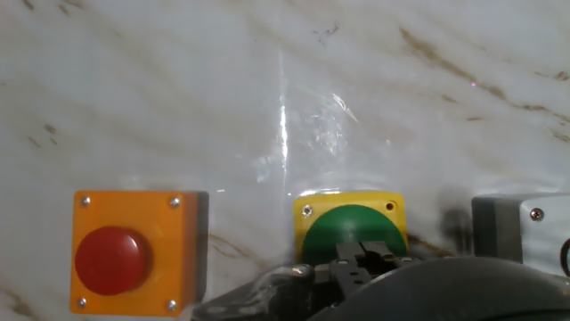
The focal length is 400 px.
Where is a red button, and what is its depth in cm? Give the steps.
Location: (109, 255)
Edge pixels: (75, 260), (146, 260)
Size in pixels = 146 - 75 = 71 px
True size ≈ 4.0 cm
Distance = focal length * true size / size in pixels = 400 * 4.0 / 71 = 22.5 cm
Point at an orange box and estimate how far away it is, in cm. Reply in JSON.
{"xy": [165, 215], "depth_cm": 25.8}
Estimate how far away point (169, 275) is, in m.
0.256
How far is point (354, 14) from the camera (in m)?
0.326
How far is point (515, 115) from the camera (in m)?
0.317
